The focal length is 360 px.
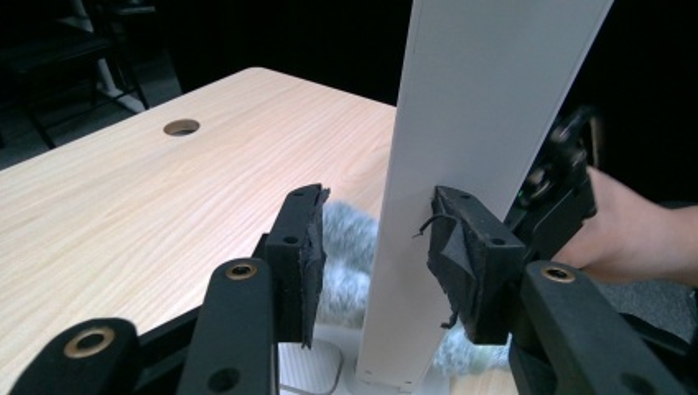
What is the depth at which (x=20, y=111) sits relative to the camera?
1.635 meters

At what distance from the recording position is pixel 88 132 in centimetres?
146.9

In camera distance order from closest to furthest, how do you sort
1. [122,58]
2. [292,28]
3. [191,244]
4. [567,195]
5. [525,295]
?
[525,295]
[567,195]
[191,244]
[292,28]
[122,58]

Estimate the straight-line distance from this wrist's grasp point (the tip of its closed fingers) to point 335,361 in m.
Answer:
0.181

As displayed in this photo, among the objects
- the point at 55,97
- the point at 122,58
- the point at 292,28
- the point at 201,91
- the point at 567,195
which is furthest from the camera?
the point at 55,97

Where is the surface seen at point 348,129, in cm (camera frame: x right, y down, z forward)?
(-0.2, -10.3, 53.6)

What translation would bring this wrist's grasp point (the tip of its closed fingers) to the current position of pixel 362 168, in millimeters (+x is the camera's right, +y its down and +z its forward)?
(8, -45, 347)

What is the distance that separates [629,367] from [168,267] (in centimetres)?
34.4

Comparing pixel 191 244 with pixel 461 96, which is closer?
pixel 461 96

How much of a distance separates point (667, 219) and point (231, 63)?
127.3cm

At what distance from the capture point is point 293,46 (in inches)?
40.81

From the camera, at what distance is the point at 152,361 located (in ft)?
0.205

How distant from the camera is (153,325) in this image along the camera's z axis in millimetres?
280

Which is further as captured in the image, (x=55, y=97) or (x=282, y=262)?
(x=55, y=97)

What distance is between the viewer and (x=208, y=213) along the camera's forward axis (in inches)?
14.93

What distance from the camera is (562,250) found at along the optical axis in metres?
0.204

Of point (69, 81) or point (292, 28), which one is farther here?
point (69, 81)

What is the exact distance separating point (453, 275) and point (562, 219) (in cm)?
13.5

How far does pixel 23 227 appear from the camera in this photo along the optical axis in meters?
0.348

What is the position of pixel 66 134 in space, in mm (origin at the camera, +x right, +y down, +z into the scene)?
(-1172, -264, 1469)

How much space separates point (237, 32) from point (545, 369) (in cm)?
128.0

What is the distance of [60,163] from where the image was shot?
430 millimetres

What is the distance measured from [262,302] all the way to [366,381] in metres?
0.213

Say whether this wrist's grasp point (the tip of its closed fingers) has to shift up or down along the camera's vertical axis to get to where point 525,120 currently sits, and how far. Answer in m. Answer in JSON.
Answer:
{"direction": "up", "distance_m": 0.026}

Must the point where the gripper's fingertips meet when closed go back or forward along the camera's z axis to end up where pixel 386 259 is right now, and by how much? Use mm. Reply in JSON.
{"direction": "forward", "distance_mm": 32}

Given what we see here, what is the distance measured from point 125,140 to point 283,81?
292 mm

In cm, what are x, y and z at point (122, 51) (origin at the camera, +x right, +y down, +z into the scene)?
(-92.5, -59.7, 144.7)
